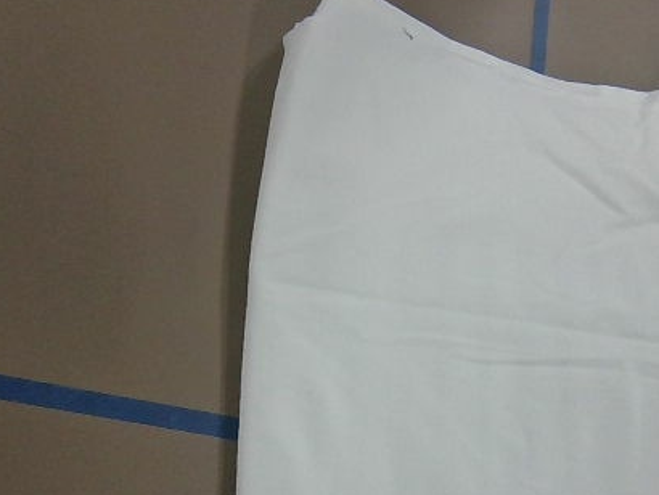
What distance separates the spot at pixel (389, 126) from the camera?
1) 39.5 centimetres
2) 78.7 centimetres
1)
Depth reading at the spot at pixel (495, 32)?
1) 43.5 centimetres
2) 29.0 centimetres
1)
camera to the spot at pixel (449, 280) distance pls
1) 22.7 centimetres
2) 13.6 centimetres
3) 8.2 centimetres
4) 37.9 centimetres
4)
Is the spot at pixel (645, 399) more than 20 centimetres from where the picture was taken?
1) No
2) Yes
2)
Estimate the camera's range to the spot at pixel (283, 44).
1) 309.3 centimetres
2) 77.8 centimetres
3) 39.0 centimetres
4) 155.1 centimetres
3)
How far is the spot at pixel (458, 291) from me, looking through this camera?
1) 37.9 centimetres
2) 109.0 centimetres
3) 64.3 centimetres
1)
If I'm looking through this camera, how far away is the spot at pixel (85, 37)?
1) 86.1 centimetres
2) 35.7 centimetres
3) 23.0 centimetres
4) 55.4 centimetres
2)
